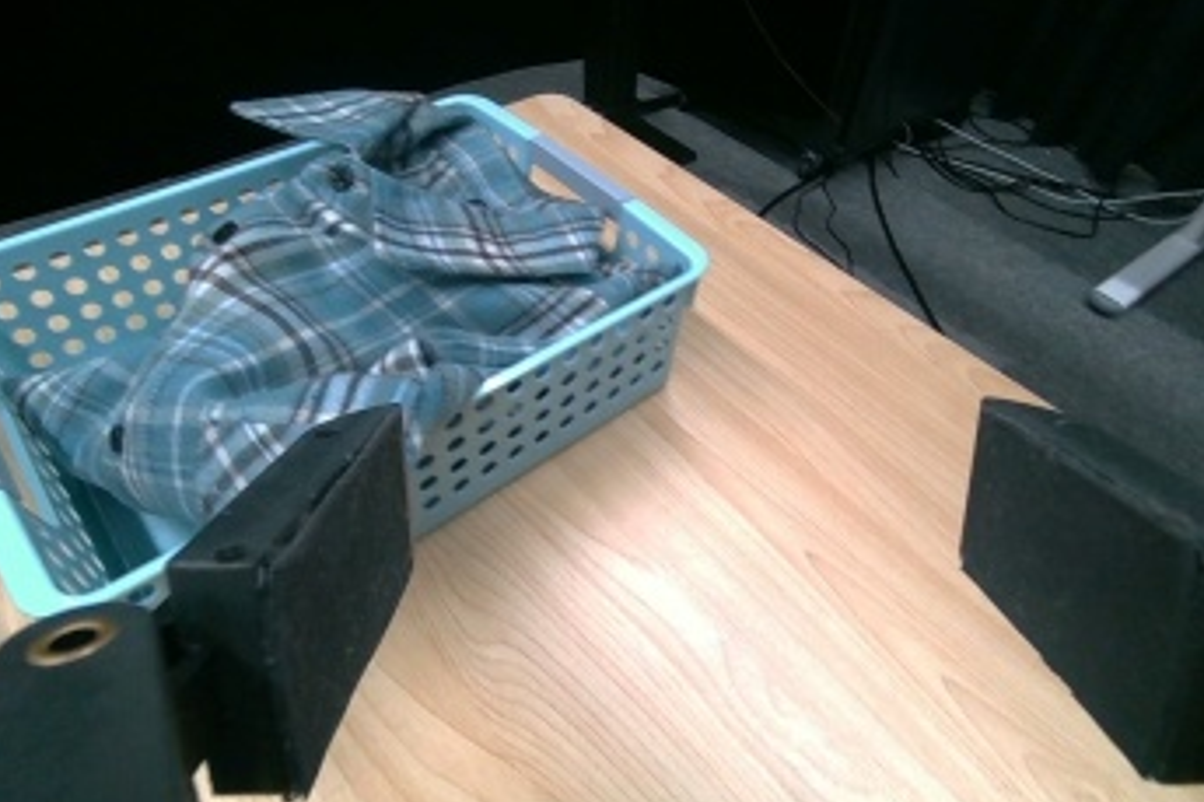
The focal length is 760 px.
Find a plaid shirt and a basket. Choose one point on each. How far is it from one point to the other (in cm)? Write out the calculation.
Plaid shirt: pixel (386, 278), depth ≈ 32.6 cm
Basket: pixel (15, 309), depth ≈ 35.6 cm
Difference across the image ≈ 18.5 cm
Depth difference = 35.6 - 32.6 = 3.0 cm
Total distance = sqrt(difference across the image^2 + depth difference^2) = sqrt(18.5^2 + 3.0^2) = 18.7 cm
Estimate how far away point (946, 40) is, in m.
1.674
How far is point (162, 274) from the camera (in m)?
0.393
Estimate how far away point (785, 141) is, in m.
1.819
